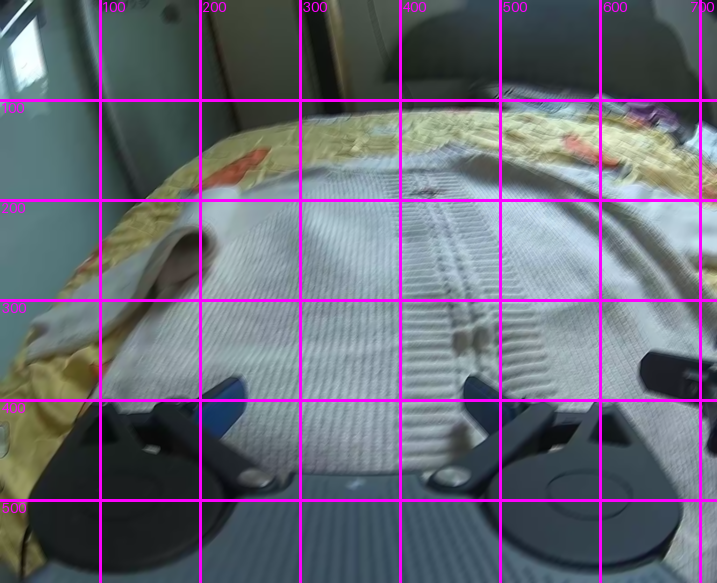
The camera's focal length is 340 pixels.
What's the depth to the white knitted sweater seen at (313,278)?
It's roughly 25.1 centimeters from the lens.

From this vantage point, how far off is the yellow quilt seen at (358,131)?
Looks like 59.7 centimeters.

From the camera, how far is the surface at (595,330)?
Its depth is about 17.9 centimeters.

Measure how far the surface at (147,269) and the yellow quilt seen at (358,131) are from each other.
Roughly 50.0 centimeters in a straight line.

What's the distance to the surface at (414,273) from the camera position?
It's about 24.4 centimeters away.

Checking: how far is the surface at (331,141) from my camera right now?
55.6 centimeters or so.

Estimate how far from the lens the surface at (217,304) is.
The depth is 24.5 centimeters.

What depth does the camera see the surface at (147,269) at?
Close to 24.1 centimeters.

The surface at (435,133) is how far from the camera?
I'd say 52.7 centimeters.

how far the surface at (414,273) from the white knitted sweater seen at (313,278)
Roughly 7.5 centimeters in a straight line.

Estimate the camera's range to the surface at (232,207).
About 34.6 centimeters.

